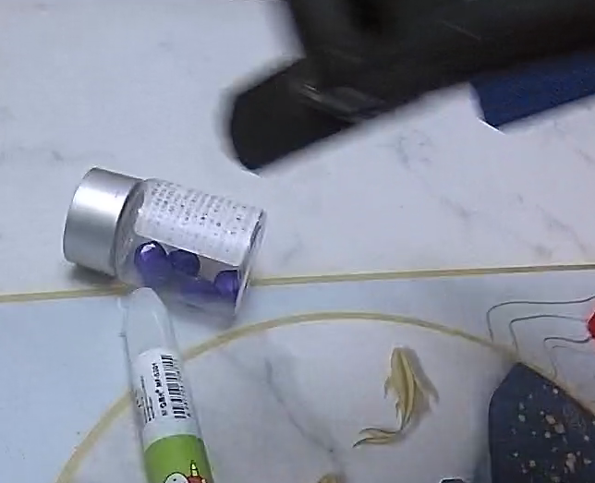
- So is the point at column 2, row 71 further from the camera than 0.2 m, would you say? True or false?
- true
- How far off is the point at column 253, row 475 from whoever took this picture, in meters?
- 0.21 m
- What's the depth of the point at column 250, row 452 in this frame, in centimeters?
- 22 cm
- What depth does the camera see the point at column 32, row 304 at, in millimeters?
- 242 mm
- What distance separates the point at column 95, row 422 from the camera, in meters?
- 0.21 m
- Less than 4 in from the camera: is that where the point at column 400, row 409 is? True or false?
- false
